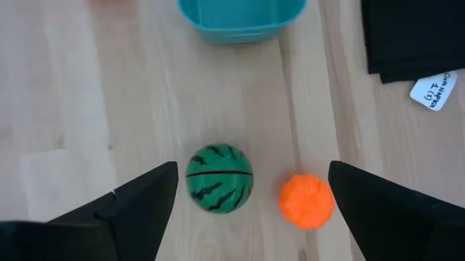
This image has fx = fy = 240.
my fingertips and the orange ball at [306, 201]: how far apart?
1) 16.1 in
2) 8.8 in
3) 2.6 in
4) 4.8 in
4
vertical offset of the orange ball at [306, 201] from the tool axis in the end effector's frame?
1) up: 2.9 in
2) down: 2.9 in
2
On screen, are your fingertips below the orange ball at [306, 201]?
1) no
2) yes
1
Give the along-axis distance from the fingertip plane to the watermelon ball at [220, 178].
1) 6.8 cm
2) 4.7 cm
1
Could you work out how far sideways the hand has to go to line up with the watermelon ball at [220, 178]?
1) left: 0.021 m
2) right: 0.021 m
1
